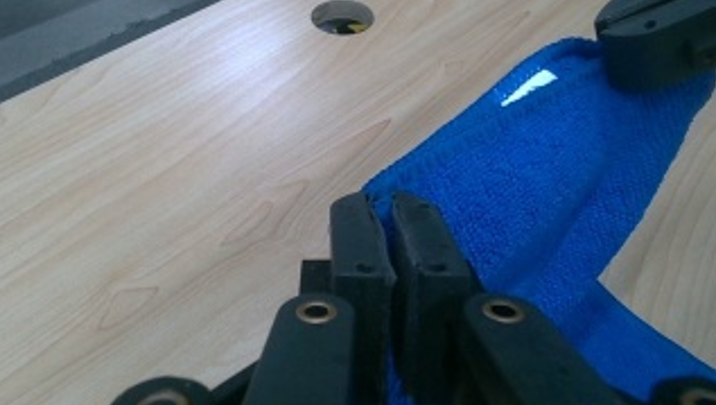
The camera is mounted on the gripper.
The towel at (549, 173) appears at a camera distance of 12.6 centimetres.
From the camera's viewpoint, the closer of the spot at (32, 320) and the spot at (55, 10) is the spot at (32, 320).
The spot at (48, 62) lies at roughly 122.6 centimetres from the camera.
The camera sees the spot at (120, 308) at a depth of 22.6 centimetres.
